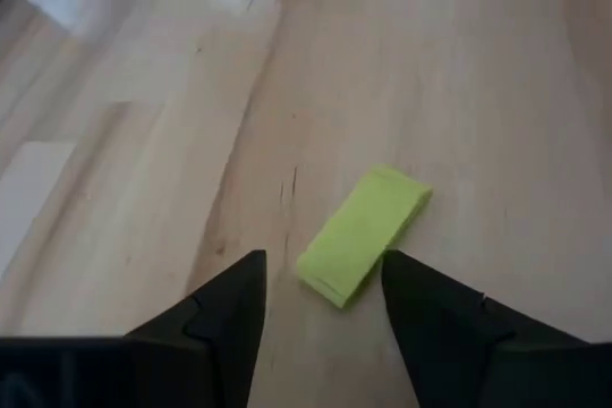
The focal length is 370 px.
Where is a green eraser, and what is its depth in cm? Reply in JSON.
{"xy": [387, 200], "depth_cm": 12.3}
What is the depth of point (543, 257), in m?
0.106
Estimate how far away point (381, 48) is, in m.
0.163
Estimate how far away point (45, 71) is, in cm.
23.4
